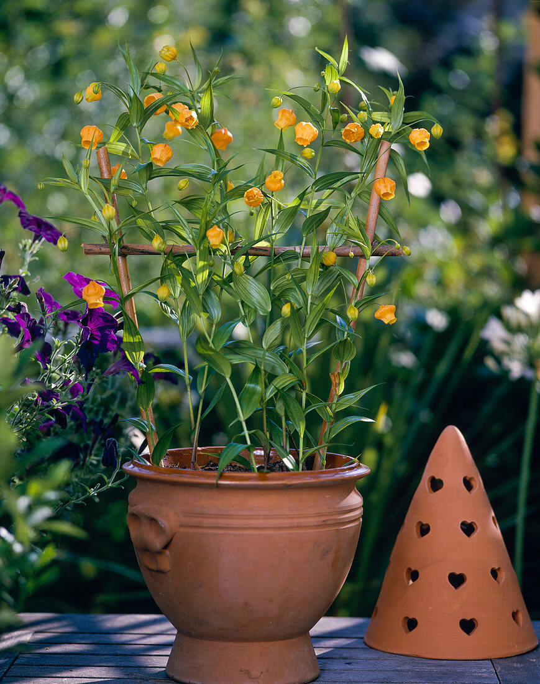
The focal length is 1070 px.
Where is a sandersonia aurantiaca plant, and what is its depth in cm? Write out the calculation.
Pixel: (251, 245)
Opposite edges: (217, 68), (292, 467)
Apparent span = √((292 − 217)² + (467 − 68)²) = 406 px
Physical span ≈ 45.3 cm
Distance from the camera = focal length × physical span ÷ apparent span = 1070 × 45.3 ÷ 406 = 119.4 cm
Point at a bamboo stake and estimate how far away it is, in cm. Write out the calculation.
Pixel: (360, 268)
Opposite edges: (315, 469), (387, 143)
Apparent span = √((387 − 315)² + (469 − 143)²) = 334 px
Physical span ≈ 38.2 cm
Distance from the camera = focal length × physical span ÷ apparent span = 1070 × 38.2 ÷ 334 = 122.4 cm
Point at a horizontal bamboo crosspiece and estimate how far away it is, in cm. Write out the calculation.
Pixel: (251, 251)
Opposite edges: (82, 245), (402, 254)
Apparent span = √((402 − 82)² + (254 − 245)²) = 320 px
Physical span ≈ 35.9 cm
Distance from the camera = focal length × physical span ÷ apparent span = 1070 × 35.9 ÷ 320 = 120.0 cm
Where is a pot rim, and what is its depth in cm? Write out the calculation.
Pixel: (248, 477)
Opposite edges: (123, 469), (368, 473)
Apparent span = √((368 − 123)² + (473 − 469)²) = 245 px
Physical span ≈ 25.7 cm
Distance from the camera = focal length × physical span ÷ apparent span = 1070 × 25.7 ÷ 245 = 112.2 cm
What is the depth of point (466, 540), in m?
1.261
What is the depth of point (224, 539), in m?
1.104
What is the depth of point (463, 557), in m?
1.254
